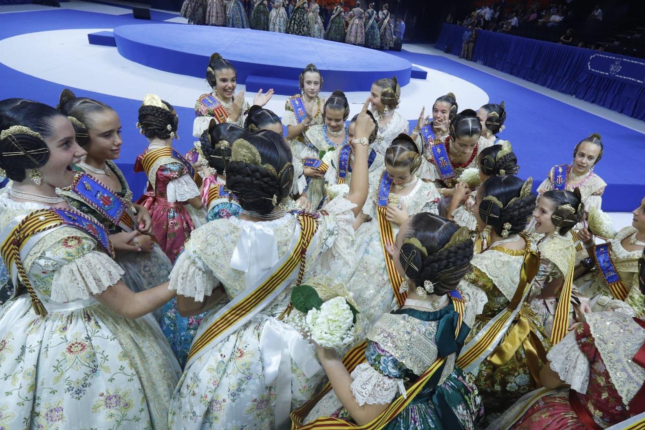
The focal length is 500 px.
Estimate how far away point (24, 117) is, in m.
1.251
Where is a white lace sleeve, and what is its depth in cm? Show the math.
Pixel: (84, 277)
Opposite edges: (50, 291), (117, 264)
Span in the image = √((117 - 50)² + (291 - 264)²) = 72 px
Real span ≈ 17.5 cm
Distance from the camera = focal length · real span / span in the image = 500 · 17.5 / 72 = 121.5 cm
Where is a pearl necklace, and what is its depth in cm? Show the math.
Pixel: (36, 197)
Opposite edges: (10, 192), (61, 201)
Span in the image = √((61 - 10)² + (201 - 192)²) = 52 px
Real span ≈ 13.4 cm
Distance from the camera = focal length · real span / span in the image = 500 · 13.4 / 52 = 128.8 cm
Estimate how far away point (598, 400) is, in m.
1.349
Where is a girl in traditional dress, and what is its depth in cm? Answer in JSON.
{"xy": [380, 388], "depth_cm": 120.1}
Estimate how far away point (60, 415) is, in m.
1.308
